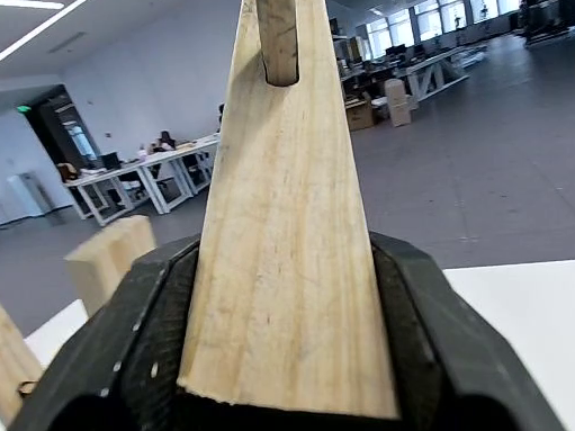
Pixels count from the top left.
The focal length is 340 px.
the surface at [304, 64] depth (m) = 0.119
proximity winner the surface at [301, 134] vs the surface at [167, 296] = surface at [167, 296]
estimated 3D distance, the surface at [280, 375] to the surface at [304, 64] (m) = 0.099
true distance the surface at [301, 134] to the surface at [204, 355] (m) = 0.066
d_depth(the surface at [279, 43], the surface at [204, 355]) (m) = 0.038
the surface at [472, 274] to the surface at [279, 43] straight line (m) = 0.401
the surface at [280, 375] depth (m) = 0.065
